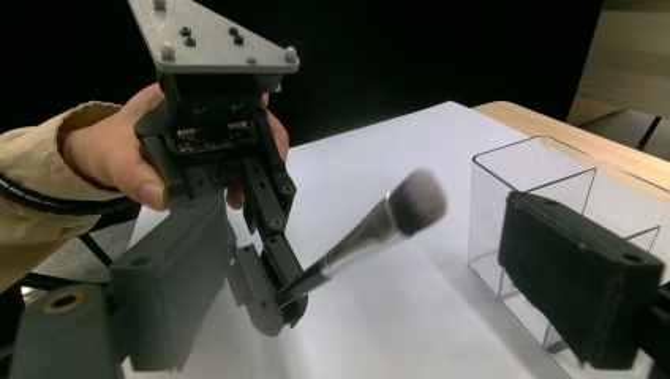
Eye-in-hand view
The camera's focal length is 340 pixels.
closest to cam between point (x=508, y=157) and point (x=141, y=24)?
point (x=141, y=24)
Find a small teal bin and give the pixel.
Can't see any small teal bin.
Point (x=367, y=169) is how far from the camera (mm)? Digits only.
435
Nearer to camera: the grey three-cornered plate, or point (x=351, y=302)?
grey three-cornered plate
